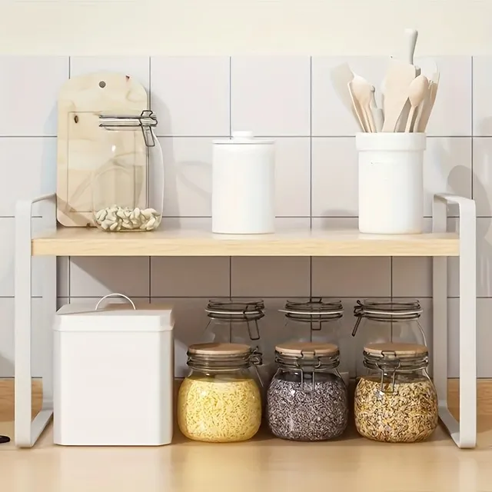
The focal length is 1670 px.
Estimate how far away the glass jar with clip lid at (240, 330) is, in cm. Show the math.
Edge pixels: (255, 300), (264, 391)
Physical span ≈ 11.3 cm
Span in the image = √((264 − 255)² + (391 − 300)²) = 91 px
Distance from the camera = focal length × physical span / span in the image = 1670 × 11.3 / 91 = 207.4 cm
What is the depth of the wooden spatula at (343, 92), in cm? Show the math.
Edge pixels: (347, 63), (359, 130)
Physical span ≈ 8.2 cm
Span in the image = √((359 − 347)² + (130 − 63)²) = 68 px
Distance from the camera = focal length × physical span / span in the image = 1670 × 8.2 / 68 = 201.4 cm
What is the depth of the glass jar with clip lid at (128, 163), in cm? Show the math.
Edge pixels: (131, 115), (131, 232)
Physical span ≈ 14.8 cm
Span in the image = 232 − 115 = 117 px
Distance from the camera = focal length × physical span / span in the image = 1670 × 14.8 / 117 = 211.2 cm
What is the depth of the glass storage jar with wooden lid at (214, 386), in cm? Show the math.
Edge pixels: (219, 342), (219, 442)
Physical span ≈ 11.7 cm
Span in the image = 442 − 342 = 100 px
Distance from the camera = focal length × physical span / span in the image = 1670 × 11.7 / 100 = 195.4 cm
